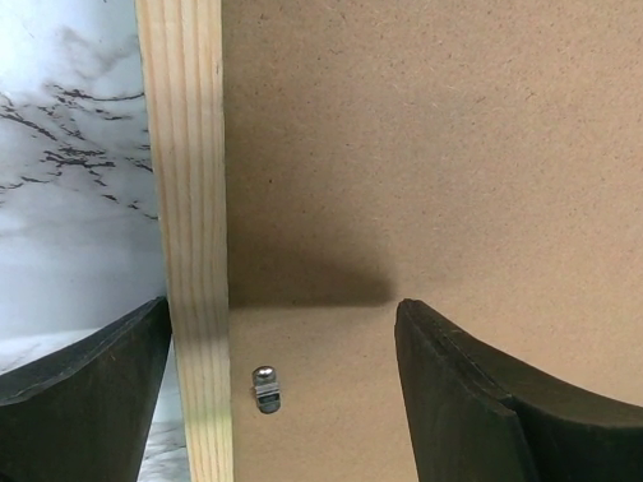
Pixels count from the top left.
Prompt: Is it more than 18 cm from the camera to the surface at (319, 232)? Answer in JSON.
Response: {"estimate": false}

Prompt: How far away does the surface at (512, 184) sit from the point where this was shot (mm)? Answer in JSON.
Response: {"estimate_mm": 149}

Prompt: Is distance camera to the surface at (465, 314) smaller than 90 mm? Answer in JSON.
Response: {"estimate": false}

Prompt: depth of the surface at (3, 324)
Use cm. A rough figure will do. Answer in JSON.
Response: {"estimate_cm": 14}

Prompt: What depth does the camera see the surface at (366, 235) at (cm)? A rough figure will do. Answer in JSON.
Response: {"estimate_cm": 15}

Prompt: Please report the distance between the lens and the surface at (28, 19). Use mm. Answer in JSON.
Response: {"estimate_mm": 99}

